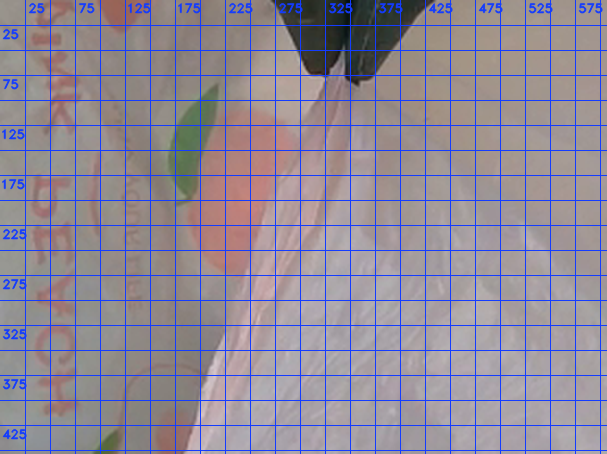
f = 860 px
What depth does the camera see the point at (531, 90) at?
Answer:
31.6 cm.
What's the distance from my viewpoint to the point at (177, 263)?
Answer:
35.7 cm.
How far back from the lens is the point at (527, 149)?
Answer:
31.4 cm.
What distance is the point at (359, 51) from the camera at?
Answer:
12.8 cm.
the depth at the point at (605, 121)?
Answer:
31.6 cm.
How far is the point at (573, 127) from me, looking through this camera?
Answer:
31.5 cm.
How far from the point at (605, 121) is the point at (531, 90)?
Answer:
3.0 cm.
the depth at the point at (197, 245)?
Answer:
36.7 cm.
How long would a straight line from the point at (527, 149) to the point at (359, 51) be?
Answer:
20.0 cm.
